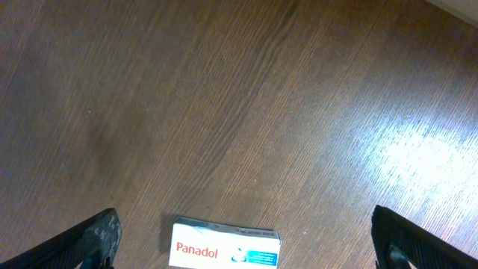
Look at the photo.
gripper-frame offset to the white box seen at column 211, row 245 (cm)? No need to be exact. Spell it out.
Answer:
left by three centimetres, down by fifteen centimetres, forward by twelve centimetres
